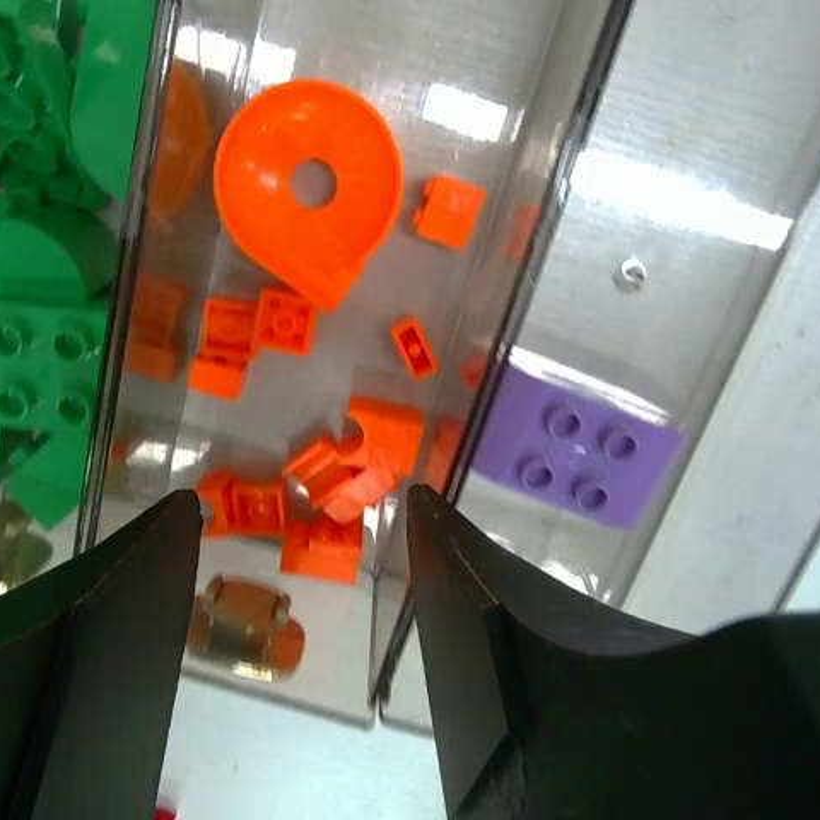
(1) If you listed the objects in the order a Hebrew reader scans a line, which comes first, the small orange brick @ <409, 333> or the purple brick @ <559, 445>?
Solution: the purple brick
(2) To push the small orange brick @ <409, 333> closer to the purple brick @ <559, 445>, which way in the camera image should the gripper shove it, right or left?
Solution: right
